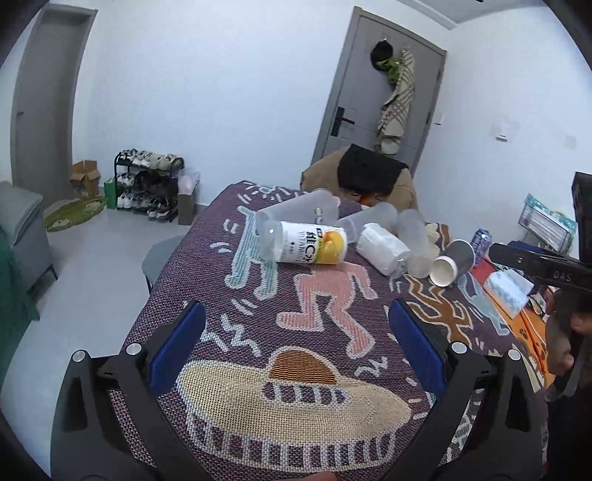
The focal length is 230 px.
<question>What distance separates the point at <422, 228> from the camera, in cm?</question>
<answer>50.0 centimeters.</answer>
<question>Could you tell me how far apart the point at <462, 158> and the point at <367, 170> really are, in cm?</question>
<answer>82.6 centimeters.</answer>
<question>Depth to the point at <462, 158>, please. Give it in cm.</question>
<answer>116.9 centimeters.</answer>
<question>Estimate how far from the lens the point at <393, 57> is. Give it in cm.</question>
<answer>124.4 centimeters.</answer>
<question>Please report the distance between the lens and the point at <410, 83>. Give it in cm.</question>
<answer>129.1 centimeters.</answer>
